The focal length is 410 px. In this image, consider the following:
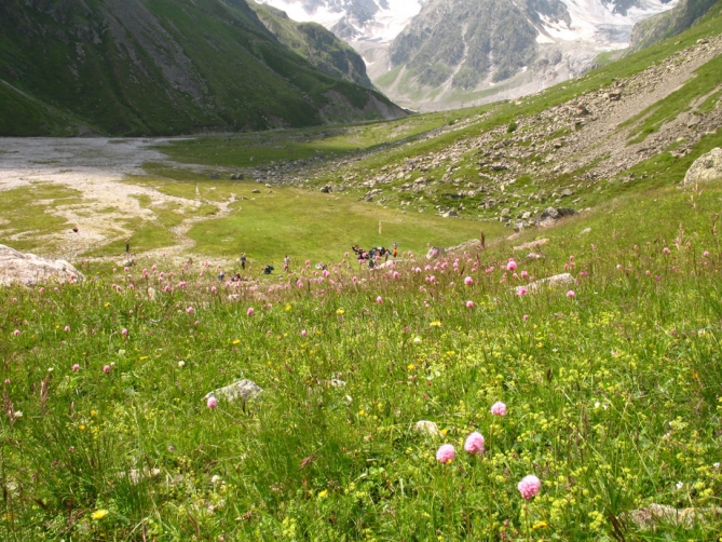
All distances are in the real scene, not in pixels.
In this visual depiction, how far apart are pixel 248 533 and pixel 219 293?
6894mm

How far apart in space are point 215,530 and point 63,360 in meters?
4.88

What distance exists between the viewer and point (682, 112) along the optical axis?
2468 inches

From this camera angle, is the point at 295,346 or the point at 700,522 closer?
the point at 700,522

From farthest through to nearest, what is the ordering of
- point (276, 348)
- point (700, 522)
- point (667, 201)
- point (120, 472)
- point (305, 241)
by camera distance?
point (305, 241) → point (667, 201) → point (276, 348) → point (120, 472) → point (700, 522)

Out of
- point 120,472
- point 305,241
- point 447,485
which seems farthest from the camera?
point 305,241

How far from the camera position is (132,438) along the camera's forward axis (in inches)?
164

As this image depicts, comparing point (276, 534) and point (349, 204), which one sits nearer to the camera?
point (276, 534)

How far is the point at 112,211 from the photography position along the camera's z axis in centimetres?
5667

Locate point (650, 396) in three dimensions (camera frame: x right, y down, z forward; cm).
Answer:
(246, 107, 348)

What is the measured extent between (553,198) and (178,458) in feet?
209

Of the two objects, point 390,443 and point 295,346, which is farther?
point 295,346

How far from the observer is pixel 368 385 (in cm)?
458

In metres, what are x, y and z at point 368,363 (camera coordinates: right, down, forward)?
(0.09, 1.11, 4.93)

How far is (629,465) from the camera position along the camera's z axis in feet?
9.23

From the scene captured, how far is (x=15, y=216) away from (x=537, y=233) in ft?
197

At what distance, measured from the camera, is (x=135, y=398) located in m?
5.08

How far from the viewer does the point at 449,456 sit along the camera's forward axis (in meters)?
2.50

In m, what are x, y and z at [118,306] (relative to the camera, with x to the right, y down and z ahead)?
(-5.02, 0.72, 8.42)

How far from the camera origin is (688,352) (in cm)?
375

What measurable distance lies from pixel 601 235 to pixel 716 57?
279 ft

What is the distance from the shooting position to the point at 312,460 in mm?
3256

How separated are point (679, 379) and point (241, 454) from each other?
389 cm
